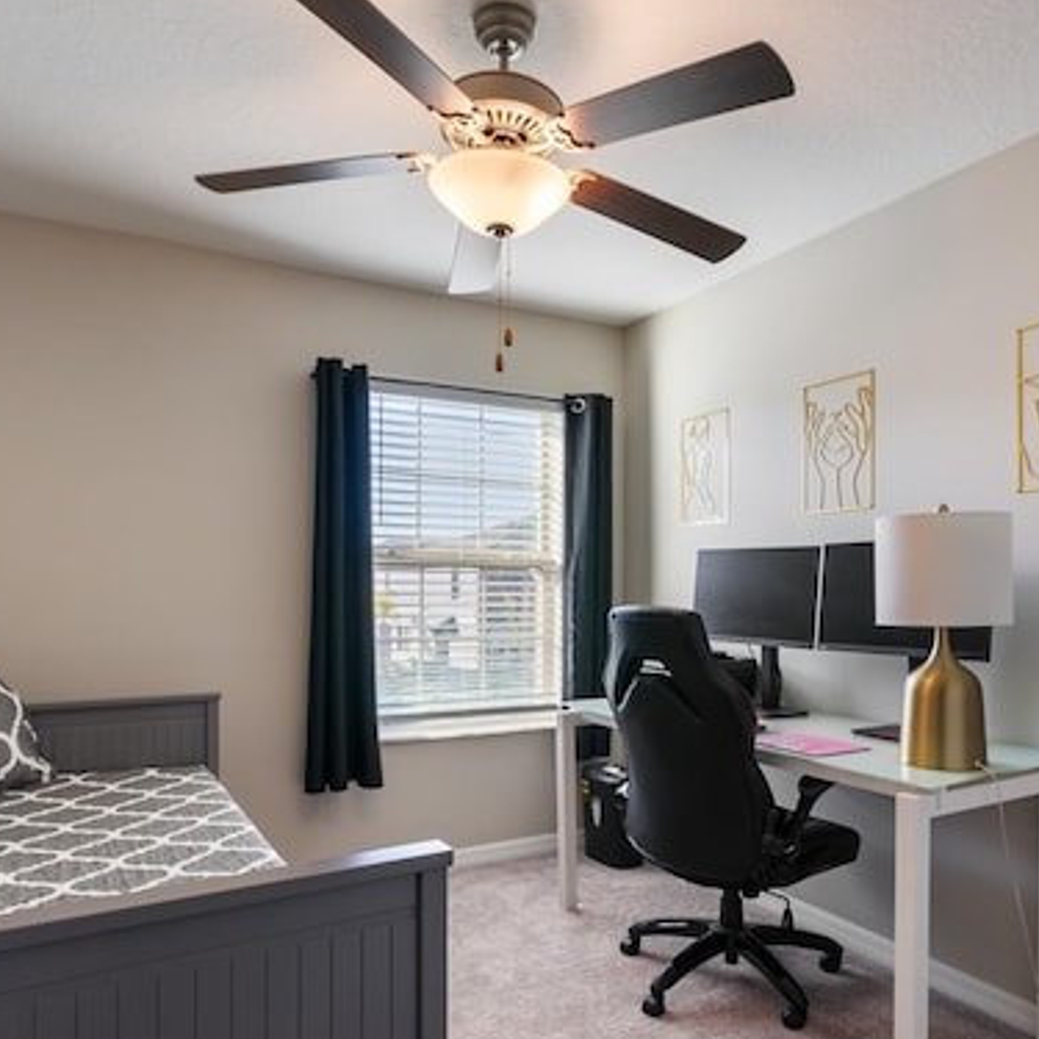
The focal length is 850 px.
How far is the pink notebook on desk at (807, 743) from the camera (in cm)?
237.9
